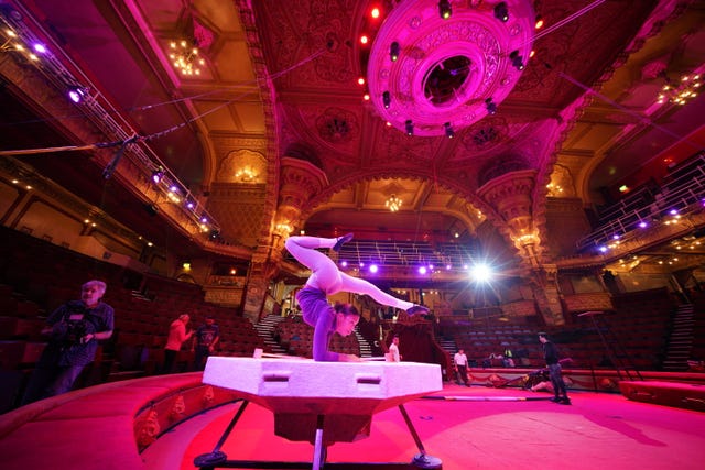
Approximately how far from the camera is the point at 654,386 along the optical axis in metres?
3.93

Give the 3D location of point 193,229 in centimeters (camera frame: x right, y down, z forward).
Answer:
(-672, -23, 1058)

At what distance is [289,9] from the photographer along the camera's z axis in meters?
6.96

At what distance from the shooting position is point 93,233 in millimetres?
10953

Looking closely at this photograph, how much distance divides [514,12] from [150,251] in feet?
55.6

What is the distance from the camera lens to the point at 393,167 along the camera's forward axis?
1199 centimetres

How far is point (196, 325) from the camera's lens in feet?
24.7

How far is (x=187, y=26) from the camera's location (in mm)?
8523

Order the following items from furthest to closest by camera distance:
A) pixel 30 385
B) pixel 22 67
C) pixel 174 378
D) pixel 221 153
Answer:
pixel 221 153 > pixel 22 67 > pixel 174 378 > pixel 30 385

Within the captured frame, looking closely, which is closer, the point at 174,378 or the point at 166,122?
the point at 174,378

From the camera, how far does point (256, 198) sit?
1332 cm

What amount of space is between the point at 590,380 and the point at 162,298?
13.3m

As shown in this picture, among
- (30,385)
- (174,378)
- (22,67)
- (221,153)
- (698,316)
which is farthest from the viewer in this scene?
(221,153)

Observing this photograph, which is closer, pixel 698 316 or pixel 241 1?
pixel 241 1

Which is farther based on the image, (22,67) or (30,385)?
(22,67)

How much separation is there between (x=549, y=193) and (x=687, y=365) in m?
9.45

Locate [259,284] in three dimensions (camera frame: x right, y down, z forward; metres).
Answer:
(-3.73, 1.99, 10.05)

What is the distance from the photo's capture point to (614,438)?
7.32 feet

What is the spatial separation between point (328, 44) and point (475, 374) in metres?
11.2

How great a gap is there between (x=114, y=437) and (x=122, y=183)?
9.50m

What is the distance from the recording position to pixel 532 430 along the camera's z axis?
2461 millimetres

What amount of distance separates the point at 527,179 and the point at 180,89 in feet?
49.1

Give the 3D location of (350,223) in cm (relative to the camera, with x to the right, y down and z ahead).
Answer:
(-12, -81, 1853)
